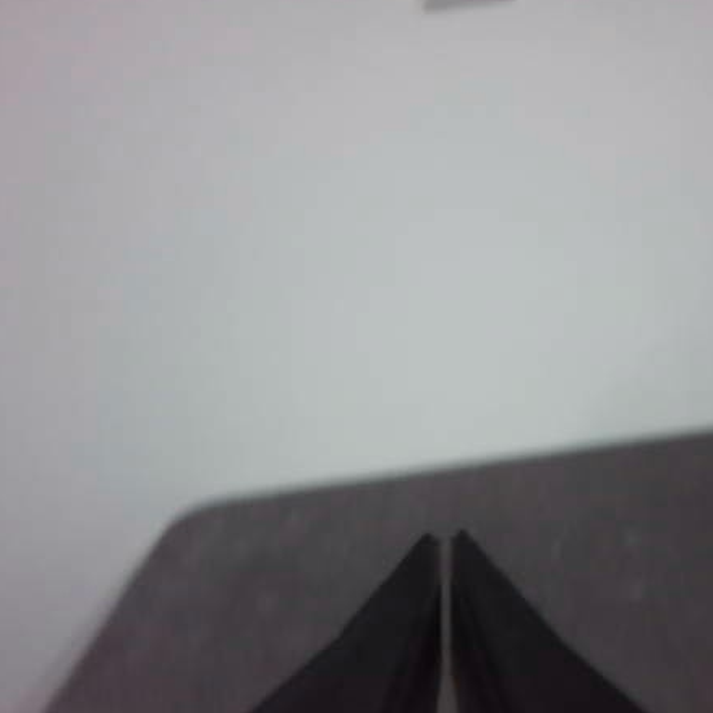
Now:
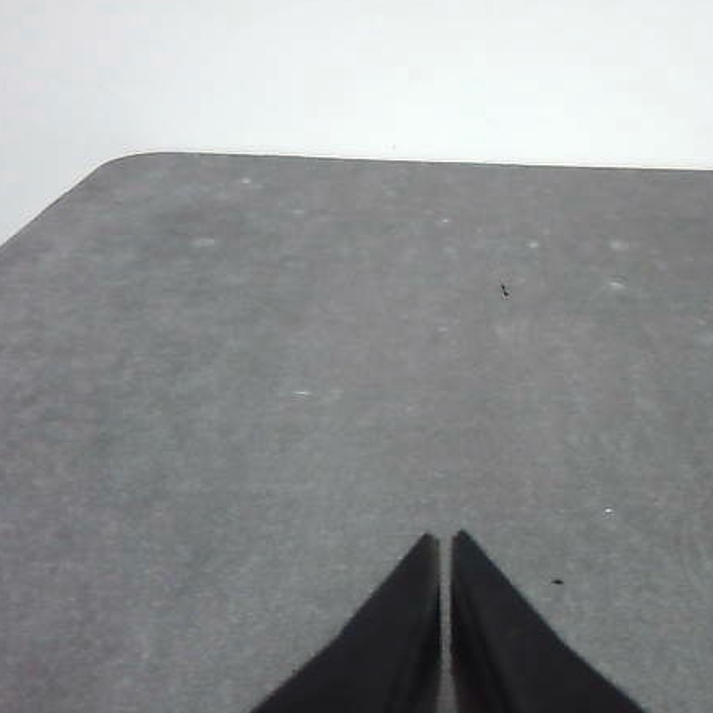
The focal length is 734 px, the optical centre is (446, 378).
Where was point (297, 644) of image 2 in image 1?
out of view
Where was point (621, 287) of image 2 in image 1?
[639, 590]
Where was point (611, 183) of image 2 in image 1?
[613, 460]
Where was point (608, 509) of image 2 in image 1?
out of view
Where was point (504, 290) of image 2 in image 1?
hidden
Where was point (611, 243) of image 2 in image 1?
[623, 536]
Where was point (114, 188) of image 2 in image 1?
[176, 551]
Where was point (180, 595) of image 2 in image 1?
out of view
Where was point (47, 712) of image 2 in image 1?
out of view
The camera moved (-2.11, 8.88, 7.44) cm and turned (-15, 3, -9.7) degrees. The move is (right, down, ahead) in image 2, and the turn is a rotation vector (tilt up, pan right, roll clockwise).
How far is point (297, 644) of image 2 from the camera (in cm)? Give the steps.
Same point in image 1: out of view, so can't triangulate
Depth by eye ≈ 24.6 cm
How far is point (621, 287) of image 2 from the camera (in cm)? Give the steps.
Same point in image 1: (639, 590)
Lens distortion: small
Corrected for the turn = (639, 590) rotated by (15, -3, 9.7) degrees = (570, 416)
Shift in y = 416 - 287 = 129 px
Pixels from centre = 416 - 378 = 38 px
Depth = (focal length × move down - pixels from centre × move ahead) / shift = (734 × 8.88 - 38 × 7.44) / 129 = (6517.92 - 282.72) / 129 = 6235.2 / 129 = 48.3 cm
